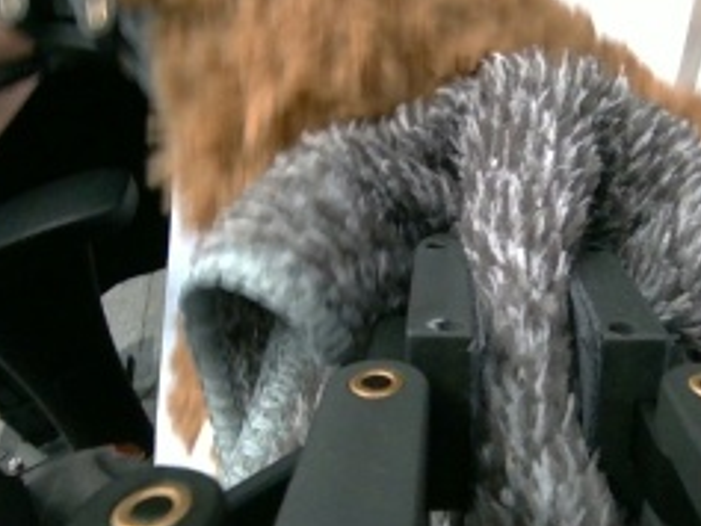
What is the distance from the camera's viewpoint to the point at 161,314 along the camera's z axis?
175.9 centimetres

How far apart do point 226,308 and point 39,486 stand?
0.379 meters

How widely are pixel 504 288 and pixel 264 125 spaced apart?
2.85 inches

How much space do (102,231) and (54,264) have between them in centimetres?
4.5

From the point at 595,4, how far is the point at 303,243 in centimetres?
49.2

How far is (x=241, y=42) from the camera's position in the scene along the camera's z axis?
14.4 centimetres

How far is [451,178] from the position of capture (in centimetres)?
12.0

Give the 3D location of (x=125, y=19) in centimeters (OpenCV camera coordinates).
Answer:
(-5.2, -5.8, 15.8)

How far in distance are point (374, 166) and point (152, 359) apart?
1594 millimetres

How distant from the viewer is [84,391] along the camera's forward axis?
0.565 m

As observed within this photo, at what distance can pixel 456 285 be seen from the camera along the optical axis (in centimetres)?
8.6

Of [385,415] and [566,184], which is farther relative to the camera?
[566,184]

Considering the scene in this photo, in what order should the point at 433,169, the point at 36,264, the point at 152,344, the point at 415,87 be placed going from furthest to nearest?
the point at 152,344 > the point at 36,264 > the point at 415,87 > the point at 433,169

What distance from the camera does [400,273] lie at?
0.103 meters

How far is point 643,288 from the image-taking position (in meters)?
0.093

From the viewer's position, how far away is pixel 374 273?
0.097 metres

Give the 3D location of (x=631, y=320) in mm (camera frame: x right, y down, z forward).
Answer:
(34, 7, 75)

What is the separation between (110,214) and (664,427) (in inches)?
18.12

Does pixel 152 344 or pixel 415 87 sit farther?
pixel 152 344

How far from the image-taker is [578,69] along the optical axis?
0.410 ft

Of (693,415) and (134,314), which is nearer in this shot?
(693,415)

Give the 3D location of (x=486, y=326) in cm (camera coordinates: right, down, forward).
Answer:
(1.8, 0.9, 8.5)

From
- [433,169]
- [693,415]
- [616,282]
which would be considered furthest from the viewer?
[433,169]
